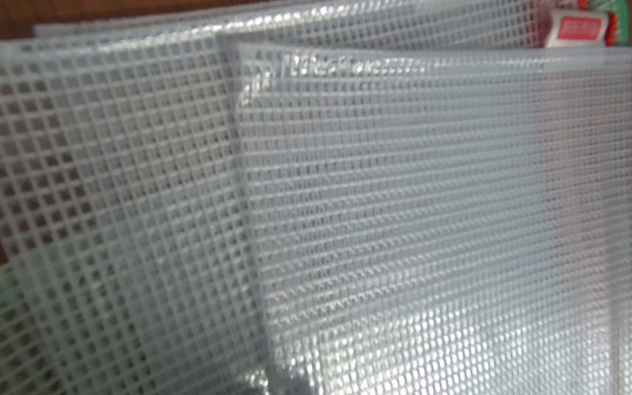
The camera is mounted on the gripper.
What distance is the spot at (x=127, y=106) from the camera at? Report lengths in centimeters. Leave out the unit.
8.2
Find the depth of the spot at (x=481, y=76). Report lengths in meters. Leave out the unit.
0.127
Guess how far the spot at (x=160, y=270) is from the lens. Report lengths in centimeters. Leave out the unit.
8.2
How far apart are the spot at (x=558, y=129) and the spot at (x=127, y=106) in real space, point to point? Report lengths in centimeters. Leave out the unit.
15.5
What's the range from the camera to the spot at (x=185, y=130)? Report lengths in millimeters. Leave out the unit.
86
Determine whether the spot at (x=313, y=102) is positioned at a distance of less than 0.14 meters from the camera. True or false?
True.
